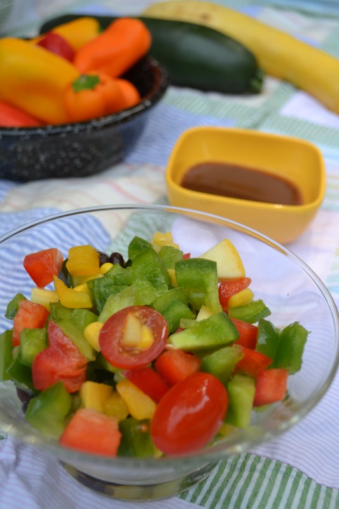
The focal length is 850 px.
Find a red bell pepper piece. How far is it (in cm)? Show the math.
Position in the image: (59, 362)
Edges: (55, 323), (67, 391)
Apparent size = sqrt((67 - 55)^2 + (391 - 323)^2) = 69 px
True size ≈ 2.7 cm
Distance from the camera = focal length * true size / apparent size = 850 * 2.7 / 69 = 33.3 cm
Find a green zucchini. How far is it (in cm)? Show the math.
Position in the image: (194, 55)
Edges: (53, 18), (261, 77)
Apparent size = sqrt((261 - 53)^2 + (77 - 18)^2) = 216 px
True size ≈ 15.7 cm
Distance from the camera = focal length * true size / apparent size = 850 * 15.7 / 216 = 61.8 cm
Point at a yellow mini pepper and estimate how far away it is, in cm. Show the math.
Position in the image: (76, 32)
Edges: (30, 40), (100, 27)
Apparent size = sqrt((100 - 30)^2 + (40 - 27)^2) = 71 px
True size ≈ 4.8 cm
Distance from the camera = focal length * true size / apparent size = 850 * 4.8 / 71 = 57.5 cm
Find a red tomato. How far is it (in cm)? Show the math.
Position in the image: (189, 414)
Edges: (160, 450), (217, 379)
Apparent size = sqrt((217 - 160)^2 + (450 - 379)^2) = 91 px
True size ≈ 3.5 cm
Distance from the camera = focal length * true size / apparent size = 850 * 3.5 / 91 = 32.7 cm
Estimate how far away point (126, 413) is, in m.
0.335
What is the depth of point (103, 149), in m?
0.506
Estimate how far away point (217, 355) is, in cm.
33.8
